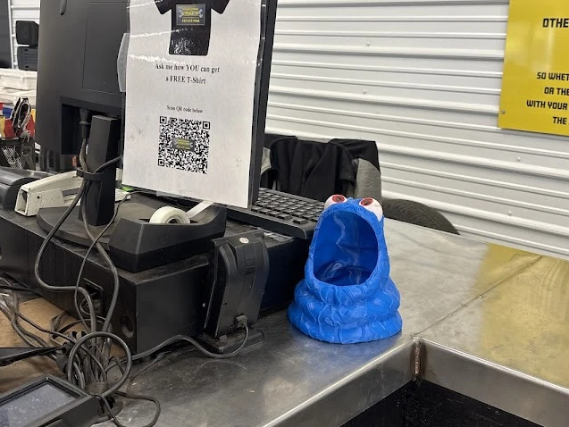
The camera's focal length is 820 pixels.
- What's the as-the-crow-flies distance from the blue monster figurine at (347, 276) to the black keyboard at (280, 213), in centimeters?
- They're about 12.1 cm apart.
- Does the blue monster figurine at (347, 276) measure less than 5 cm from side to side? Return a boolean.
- false
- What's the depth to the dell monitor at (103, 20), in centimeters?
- About 101.0 cm.
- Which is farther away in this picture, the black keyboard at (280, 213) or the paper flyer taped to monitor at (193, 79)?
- The black keyboard is deeper.
